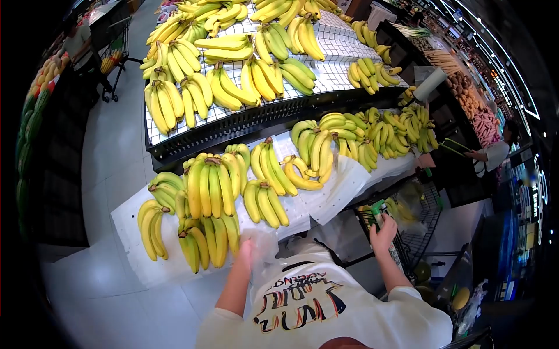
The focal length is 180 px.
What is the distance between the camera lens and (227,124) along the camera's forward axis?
64.0 cm

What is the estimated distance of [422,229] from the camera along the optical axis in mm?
925

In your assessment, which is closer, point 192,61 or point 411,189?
point 192,61

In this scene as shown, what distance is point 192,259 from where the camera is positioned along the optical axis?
1.900 feet

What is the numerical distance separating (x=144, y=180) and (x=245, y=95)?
5.610ft

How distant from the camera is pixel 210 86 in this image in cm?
54.5

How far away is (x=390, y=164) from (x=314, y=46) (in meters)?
0.828

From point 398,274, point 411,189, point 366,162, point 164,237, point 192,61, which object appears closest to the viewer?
point 398,274

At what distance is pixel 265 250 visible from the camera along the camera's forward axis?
0.533 m

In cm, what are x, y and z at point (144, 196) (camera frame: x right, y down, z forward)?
(-72.0, 10.3, 66.8)

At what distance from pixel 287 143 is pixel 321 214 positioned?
0.385m

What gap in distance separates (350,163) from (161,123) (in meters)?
0.810

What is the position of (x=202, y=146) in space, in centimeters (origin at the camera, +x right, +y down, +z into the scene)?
(-35.6, -11.8, 66.3)

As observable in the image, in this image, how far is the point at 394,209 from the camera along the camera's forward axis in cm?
115.1

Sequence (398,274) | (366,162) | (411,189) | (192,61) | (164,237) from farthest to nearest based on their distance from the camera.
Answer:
(411,189)
(366,162)
(164,237)
(192,61)
(398,274)

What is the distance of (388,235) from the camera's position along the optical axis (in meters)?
0.533

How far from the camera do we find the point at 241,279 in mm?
465

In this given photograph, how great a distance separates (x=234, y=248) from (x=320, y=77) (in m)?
0.861

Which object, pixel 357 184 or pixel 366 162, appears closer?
pixel 357 184

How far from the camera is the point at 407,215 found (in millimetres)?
1086

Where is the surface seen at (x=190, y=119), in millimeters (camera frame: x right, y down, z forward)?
(-339, -194, 523)

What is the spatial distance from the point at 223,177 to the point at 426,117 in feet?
4.543

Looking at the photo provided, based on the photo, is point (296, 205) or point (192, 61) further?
point (296, 205)
